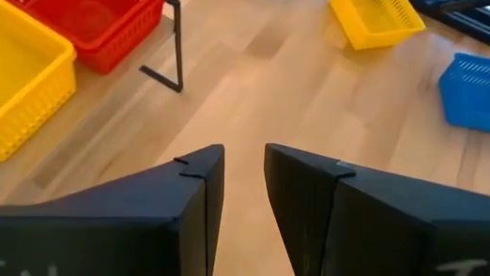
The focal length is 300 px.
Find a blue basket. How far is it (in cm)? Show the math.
Pixel: (476, 80)
Opposite edges: (475, 56), (475, 129)
Size in pixels = 129 - 56 = 73 px
Actual size ≈ 12.2 cm
Distance = focal length * actual size / size in pixels = 300 * 12.2 / 73 = 50.1 cm
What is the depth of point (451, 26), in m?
0.61
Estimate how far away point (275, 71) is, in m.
0.52
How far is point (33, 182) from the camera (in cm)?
39.5
